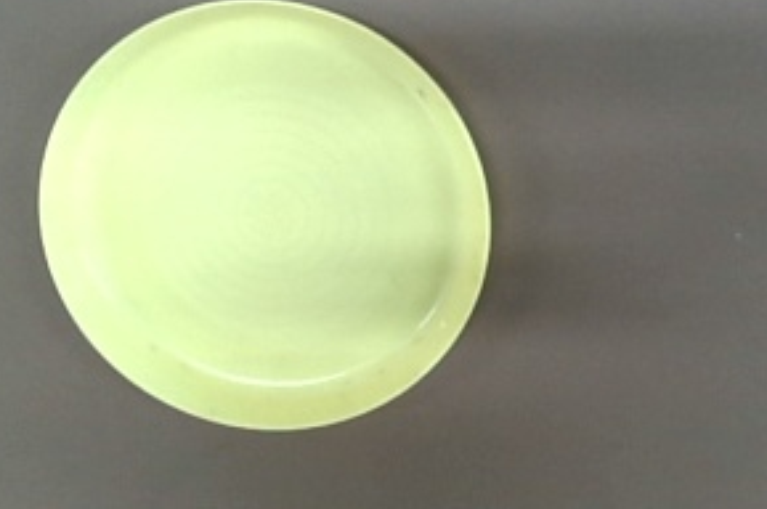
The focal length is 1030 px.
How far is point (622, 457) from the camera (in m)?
0.47
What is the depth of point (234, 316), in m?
0.45
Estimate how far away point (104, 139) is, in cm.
42.6
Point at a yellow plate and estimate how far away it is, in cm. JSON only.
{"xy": [266, 200], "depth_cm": 43.4}
